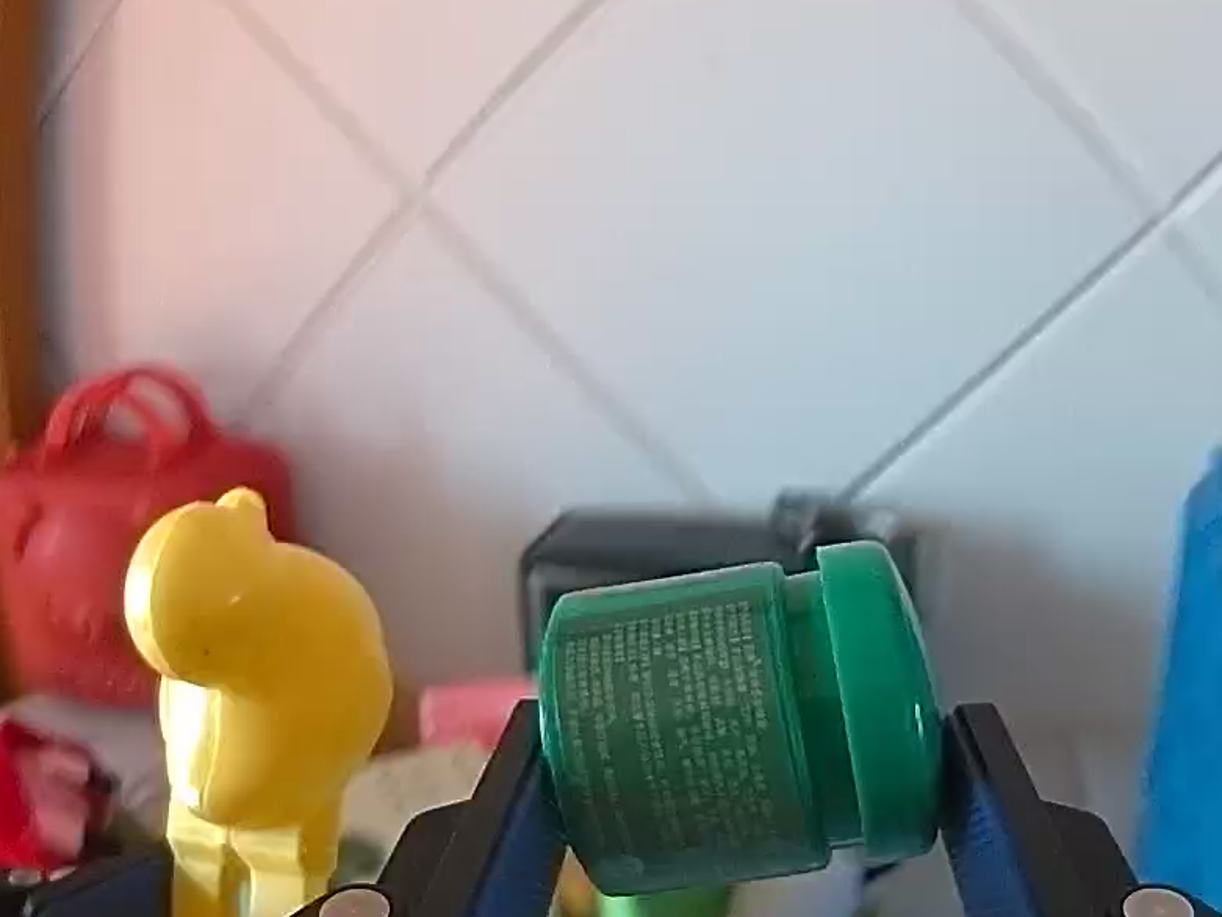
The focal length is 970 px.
the green jar at pixel (745,720) breadth = 5 cm.
the green jar at pixel (745,720) camera depth = 11 cm.
